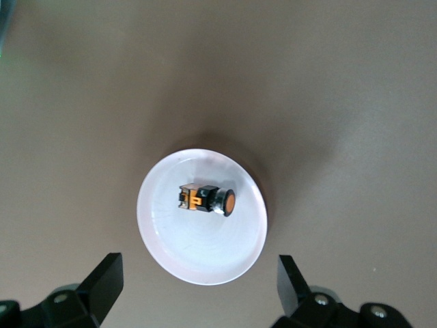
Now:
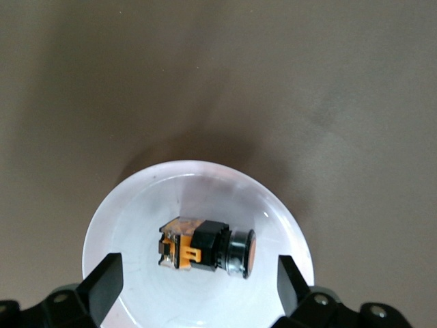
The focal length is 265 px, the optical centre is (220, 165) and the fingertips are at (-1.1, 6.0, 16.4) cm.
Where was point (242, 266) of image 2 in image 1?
[222, 208]
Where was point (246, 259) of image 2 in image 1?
[224, 204]
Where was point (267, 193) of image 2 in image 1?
[242, 170]
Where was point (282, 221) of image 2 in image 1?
[252, 188]
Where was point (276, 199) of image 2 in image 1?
[247, 174]
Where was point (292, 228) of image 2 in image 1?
[257, 191]
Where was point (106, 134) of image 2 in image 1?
[153, 132]
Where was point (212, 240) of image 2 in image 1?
[207, 193]
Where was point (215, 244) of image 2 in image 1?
[209, 195]
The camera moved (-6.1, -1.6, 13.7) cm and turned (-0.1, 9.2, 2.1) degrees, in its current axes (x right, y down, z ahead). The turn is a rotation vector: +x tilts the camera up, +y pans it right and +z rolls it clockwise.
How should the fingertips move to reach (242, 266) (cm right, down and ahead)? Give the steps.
Match in image 1: (222, 208)
Lens distortion: small
Without the rotation = (222, 208) rotated by (0.1, -9.2, -2.1) degrees = (181, 209)
Parallax in x = 181 − 242 = -61 px
Pixels from centre = 181 − 220 = -39 px
Depth = (focal length × move right − pixels from centre × move ahead) / parallax = (265 × (-6.1) − (-39) × 13.7) / (-61) = (-1616.5 − (-534.3)) / (-61) = -1082.2 / (-61) = 17.7 cm
Right of the camera = (x − centre x) × depth / focal length = (242 − 220) × 17.7 / 265 = 1.5 cm
Down from the camera = (y − centre y) × depth / focal length = (266 − 165) × 17.7 / 265 = 6.7 cm
Offset = (right, down, depth) − fingertips = (1.5, 6.7, 17.7) − (-1.1, 6.0, 16.4) = (2.6, 0.7, 1.3) cm
Between the fingers? maybe
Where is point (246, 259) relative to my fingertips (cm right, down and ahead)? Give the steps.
Match in image 1: (224, 204)
Lens distortion: small
Without the rotation = (224, 204) rotated by (0.1, -9.2, -2.1) degrees = (183, 205)
Parallax in x = 183 − 246 = -63 px
Pixels from centre = 183 − 220 = -37 px
Depth = (focal length × move right − pixels from centre × move ahead) / parallax = (265 × (-6.1) − (-37) × 13.7) / (-63) = (-1616.5 − (-506.9)) / (-63) = -1109.6 / (-63) = 17.6 cm
Right of the camera = (x − centre x) × depth / focal length = (246 − 220) × 17.6 / 265 = 1.7 cm
Down from the camera = (y − centre y) × depth / focal length = (259 − 165) × 17.6 / 265 = 6.2 cm
Offset = (right, down, depth) − fingertips = (1.7, 6.2, 17.6) − (-1.1, 6.0, 16.4) = (2.8, 0.2, 1.2) cm
Between the fingers? maybe
